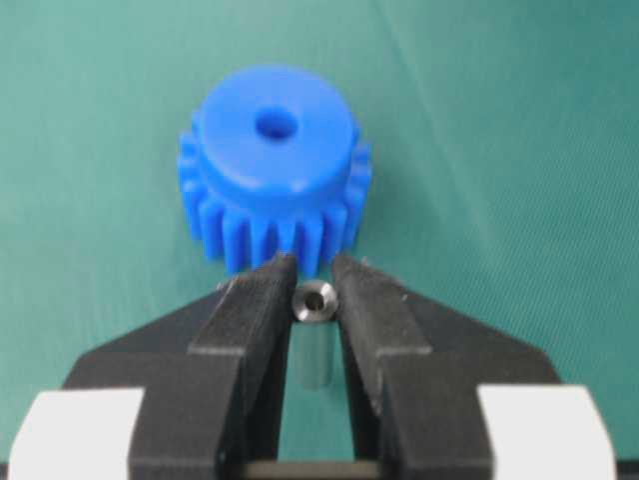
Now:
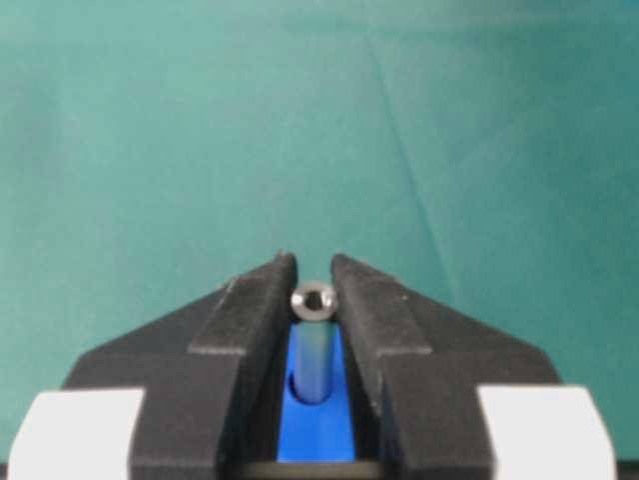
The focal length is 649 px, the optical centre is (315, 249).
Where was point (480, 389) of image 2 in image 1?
on the gripper
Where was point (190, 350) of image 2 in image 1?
on the gripper
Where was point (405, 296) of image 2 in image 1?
on the gripper
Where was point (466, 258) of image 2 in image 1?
[431, 70]
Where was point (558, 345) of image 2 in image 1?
[524, 136]
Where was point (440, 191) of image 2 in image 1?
[404, 17]
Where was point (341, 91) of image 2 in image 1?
out of view
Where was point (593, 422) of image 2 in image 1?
on the gripper
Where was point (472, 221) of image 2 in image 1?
[436, 40]
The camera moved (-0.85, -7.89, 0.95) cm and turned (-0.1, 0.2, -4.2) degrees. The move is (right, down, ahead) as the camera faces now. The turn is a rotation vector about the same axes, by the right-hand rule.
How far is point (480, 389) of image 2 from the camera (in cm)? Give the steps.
Same point in image 1: it moves with the camera, so can't triangulate
Estimated depth: about 7.7 cm
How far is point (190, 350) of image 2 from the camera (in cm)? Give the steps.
Same point in image 1: it moves with the camera, so can't triangulate
Estimated depth: about 8.6 cm
